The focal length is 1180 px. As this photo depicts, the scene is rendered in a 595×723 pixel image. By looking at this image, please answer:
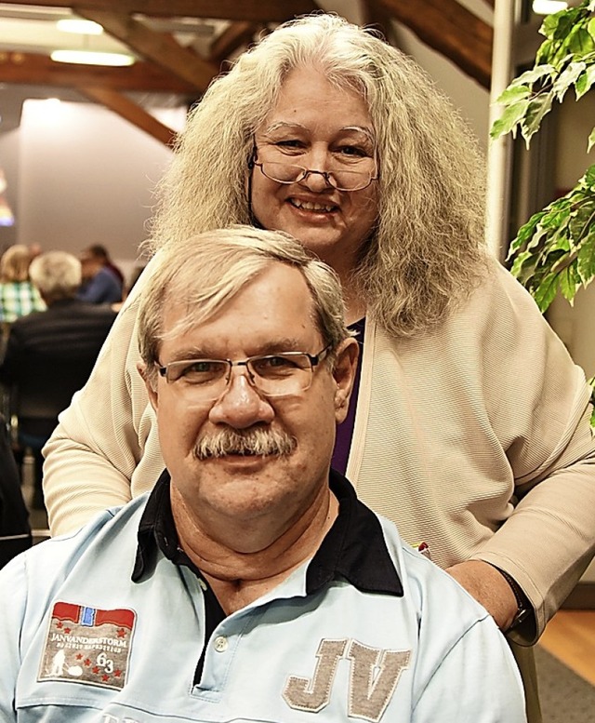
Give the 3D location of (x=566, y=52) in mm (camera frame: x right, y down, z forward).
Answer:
(470, -539, 2053)

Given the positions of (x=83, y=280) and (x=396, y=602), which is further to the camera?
(x=83, y=280)

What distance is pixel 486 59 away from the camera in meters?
5.25

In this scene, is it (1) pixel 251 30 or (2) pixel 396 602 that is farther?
(1) pixel 251 30

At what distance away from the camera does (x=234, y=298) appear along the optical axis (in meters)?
1.37

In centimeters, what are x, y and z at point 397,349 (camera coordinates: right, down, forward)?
(16, -2, 185)

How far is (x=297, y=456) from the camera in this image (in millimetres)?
1368

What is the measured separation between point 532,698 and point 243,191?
37.4 inches

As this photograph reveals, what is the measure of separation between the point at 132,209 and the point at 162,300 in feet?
16.8

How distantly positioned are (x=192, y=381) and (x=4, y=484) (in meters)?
1.42

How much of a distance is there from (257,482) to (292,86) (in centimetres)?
72

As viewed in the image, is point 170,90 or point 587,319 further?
point 170,90

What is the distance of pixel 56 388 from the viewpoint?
18.4ft

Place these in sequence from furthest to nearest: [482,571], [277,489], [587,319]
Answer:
[587,319], [482,571], [277,489]

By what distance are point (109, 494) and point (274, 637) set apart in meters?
0.54

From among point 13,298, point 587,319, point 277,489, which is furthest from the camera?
point 13,298

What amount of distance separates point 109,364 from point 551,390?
730mm

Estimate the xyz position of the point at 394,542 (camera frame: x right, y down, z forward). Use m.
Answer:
(0.12, 0.23, 1.47)

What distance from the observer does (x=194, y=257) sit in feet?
4.66

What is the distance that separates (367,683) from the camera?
1.31 m

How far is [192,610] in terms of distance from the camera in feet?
4.69

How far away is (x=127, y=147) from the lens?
6375 mm

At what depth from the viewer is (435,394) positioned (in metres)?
1.83
